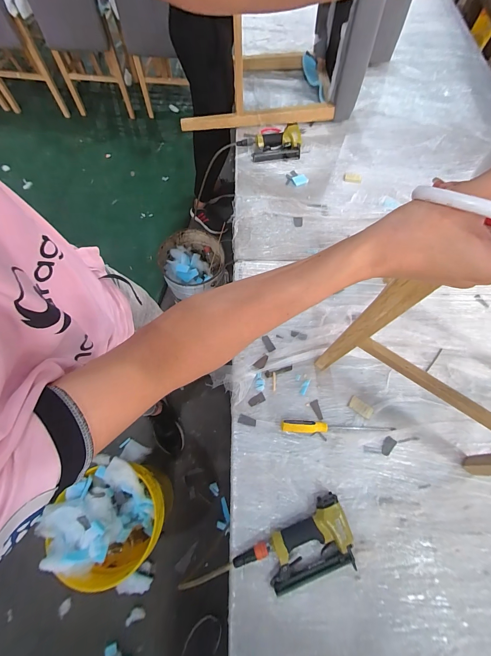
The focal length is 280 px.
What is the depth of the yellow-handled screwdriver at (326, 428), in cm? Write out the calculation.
Opposite edges: (280, 424), (393, 431)
Real span across the view ≈ 28.5 cm
Span in pixels = √((393 − 280)² + (431 − 424)²) = 113 px
Distance = focal length × real span ÷ span in pixels = 280 × 28.5 ÷ 113 = 70.6 cm
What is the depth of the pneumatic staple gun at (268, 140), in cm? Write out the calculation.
Opposite edges: (235, 145), (301, 136)
Real span across the view ≈ 24.8 cm
Span in pixels = √((301 − 235)² + (145 − 136)²) = 67 px
Distance = focal length × real span ÷ span in pixels = 280 × 24.8 ÷ 67 = 103.6 cm
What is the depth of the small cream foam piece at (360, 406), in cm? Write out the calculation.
Opposite edges: (349, 400), (372, 415)
Real span across the view ≈ 7.1 cm
Span in pixels = √((372 − 349)² + (415 − 400)²) = 27 px
Distance = focal length × real span ÷ span in pixels = 280 × 7.1 ÷ 27 = 73.6 cm
